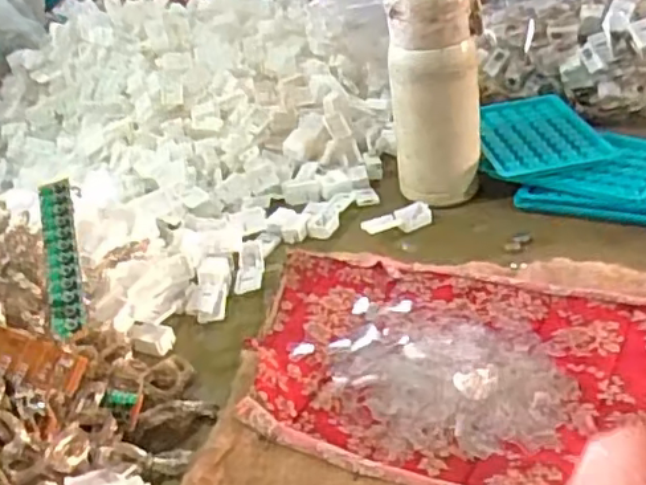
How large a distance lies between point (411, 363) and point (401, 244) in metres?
0.14

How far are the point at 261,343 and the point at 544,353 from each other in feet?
0.58

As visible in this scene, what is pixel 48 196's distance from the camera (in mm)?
494

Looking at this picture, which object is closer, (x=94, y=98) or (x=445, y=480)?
(x=445, y=480)

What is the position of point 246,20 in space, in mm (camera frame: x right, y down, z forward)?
(-78, -227, 764)

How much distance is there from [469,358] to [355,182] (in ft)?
0.78

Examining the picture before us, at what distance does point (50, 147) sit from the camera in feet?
2.38

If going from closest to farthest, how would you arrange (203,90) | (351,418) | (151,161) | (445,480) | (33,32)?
(445,480), (351,418), (151,161), (203,90), (33,32)

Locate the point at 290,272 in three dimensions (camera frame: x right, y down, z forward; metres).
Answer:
(-0.024, 0.022, 0.540)

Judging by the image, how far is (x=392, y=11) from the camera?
1.754 ft

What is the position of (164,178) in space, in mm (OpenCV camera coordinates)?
(-131, -53, 615)

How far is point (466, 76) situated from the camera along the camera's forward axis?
0.55 metres

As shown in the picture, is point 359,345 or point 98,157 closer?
point 359,345

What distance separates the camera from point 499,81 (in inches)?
27.25

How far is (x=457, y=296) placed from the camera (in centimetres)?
49.6

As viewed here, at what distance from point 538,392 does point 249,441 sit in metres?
0.16

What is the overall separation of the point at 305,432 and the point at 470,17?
1.026ft

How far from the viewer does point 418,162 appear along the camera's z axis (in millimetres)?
589

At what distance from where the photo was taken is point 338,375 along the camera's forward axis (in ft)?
1.49

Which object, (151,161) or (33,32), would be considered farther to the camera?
(33,32)

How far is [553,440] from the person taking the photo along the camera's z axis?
39.1 cm

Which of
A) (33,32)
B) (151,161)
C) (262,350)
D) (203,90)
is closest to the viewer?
(262,350)

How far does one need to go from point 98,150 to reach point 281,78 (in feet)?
0.61
